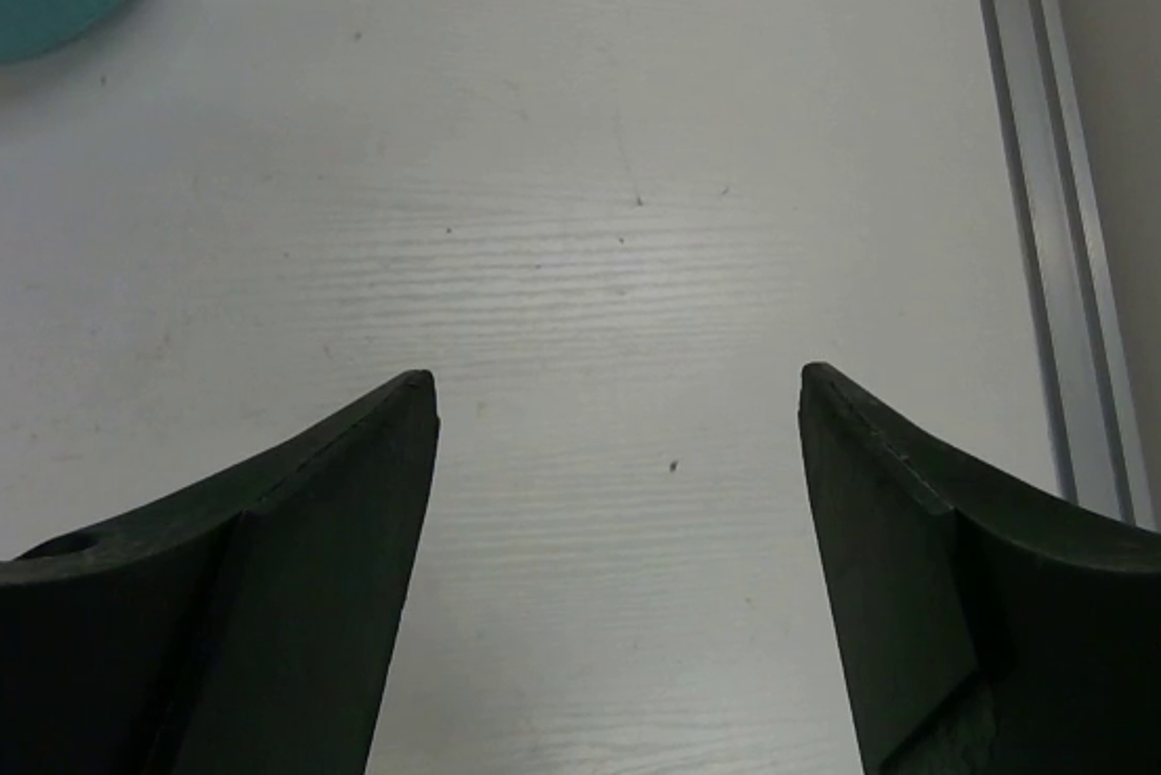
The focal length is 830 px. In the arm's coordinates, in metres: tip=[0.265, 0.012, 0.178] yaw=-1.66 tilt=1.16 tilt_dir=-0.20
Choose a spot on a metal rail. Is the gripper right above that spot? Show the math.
Metal rail: at (1042, 124)
Spot straight below the gripper: (524, 446)
Error right in the picture ≈ 0.244 m
Error up in the picture ≈ 0.155 m
Picture right, in the arm's axes = (cos(yaw), sin(yaw)) = (cos(-1.66), sin(-1.66)) = (-0.089, -0.996)
Picture up, in the arm's axes = (-sin(yaw), cos(yaw)) = (0.996, -0.089)
Move = error right · picture right + error up · picture up = 0.244 · (-0.089, -0.996) + 0.155 · (0.996, -0.089) = (0.133, -0.257) m
New position = tip + move = (0.265, 0.012) + (0.133, -0.257) = (0.398, -0.245) m
Length of the move = √(0.133² + (-0.257)²) = 0.289 m
Lined up (within 0.02 m)? 0.289 ≥ 0.02, so no
